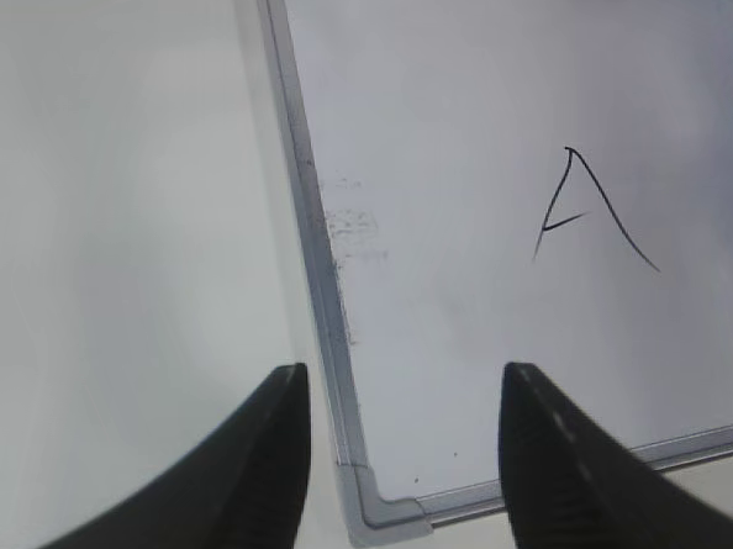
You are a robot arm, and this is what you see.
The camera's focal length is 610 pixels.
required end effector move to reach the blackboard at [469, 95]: 4 centimetres right, then 3 centimetres up, then 30 centimetres forward
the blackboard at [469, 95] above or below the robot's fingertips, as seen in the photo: above
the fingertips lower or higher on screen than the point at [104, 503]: higher
